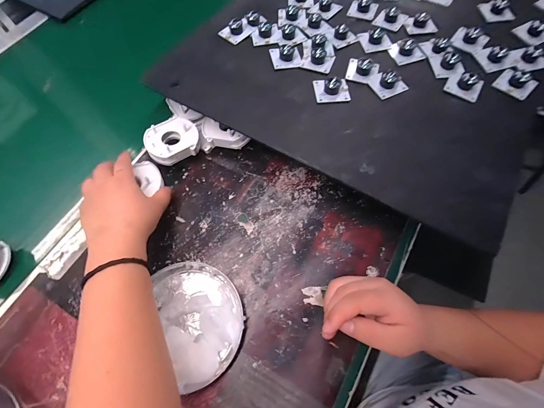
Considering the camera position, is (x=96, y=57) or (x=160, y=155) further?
(x=96, y=57)

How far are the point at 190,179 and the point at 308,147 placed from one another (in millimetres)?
170

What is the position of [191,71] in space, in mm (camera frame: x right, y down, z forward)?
(-116, -191, 403)

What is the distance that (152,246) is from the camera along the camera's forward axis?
354 mm

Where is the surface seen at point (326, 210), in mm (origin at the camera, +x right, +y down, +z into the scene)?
(71, 8, 362)

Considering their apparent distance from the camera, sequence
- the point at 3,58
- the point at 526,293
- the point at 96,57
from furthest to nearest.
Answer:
the point at 526,293
the point at 96,57
the point at 3,58

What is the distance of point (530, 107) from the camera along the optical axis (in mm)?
379

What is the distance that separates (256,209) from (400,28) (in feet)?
1.203

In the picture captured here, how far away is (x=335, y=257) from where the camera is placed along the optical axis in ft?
1.109

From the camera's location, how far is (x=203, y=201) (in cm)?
37.7

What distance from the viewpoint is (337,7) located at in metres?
0.462

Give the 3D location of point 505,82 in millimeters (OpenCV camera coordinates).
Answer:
(319, -166, 382)

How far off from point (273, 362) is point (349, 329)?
0.100m

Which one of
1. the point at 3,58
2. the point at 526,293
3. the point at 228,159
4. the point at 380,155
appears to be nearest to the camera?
the point at 380,155

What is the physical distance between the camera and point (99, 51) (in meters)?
0.687

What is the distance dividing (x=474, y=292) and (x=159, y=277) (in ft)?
2.423

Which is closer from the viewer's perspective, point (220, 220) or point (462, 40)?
point (220, 220)

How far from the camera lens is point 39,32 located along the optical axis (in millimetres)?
578

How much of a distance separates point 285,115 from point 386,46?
0.677 ft

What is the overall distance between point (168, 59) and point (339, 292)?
15.60 inches

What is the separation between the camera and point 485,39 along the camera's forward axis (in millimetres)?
420

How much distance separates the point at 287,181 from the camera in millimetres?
383

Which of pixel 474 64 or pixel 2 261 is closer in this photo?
pixel 2 261
